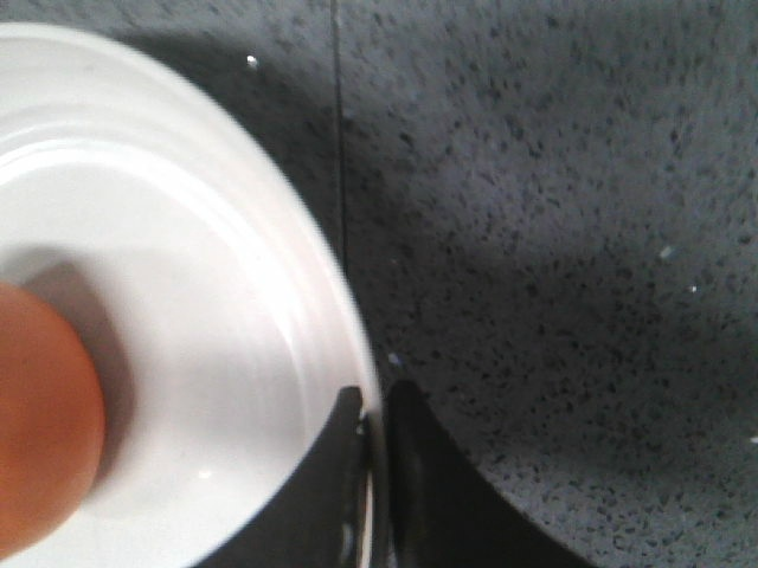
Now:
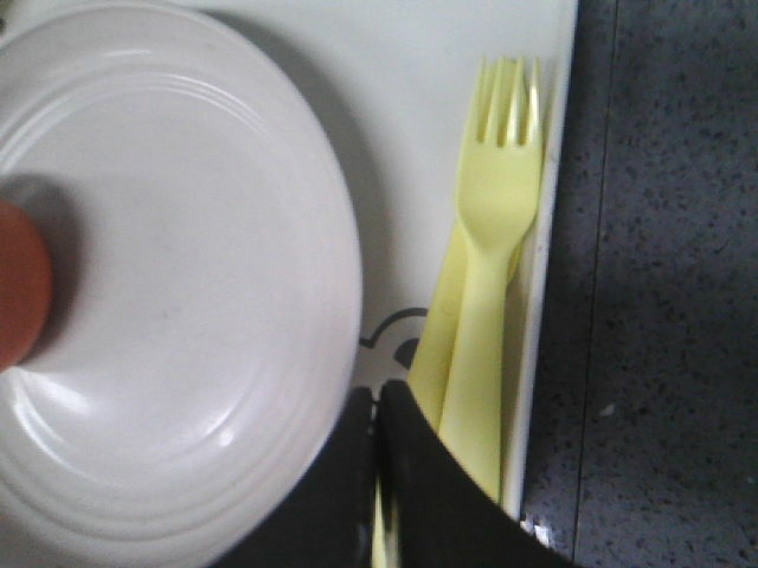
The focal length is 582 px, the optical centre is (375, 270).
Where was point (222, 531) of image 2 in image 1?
out of view
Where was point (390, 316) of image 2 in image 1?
out of view
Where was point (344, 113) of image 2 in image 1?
out of view
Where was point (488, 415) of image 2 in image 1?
out of view
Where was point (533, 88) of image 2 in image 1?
out of view
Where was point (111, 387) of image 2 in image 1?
out of view
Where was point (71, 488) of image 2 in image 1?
out of view
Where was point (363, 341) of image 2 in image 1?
out of view
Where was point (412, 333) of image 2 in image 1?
out of view
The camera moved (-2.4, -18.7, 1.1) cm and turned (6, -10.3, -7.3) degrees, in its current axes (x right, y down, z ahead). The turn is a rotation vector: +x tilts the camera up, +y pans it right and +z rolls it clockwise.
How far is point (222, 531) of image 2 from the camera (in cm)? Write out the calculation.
Same point in image 1: out of view, so can't triangulate
Depth: about 19.8 cm
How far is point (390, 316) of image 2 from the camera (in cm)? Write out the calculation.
Same point in image 1: out of view, so can't triangulate
Depth: about 18.9 cm
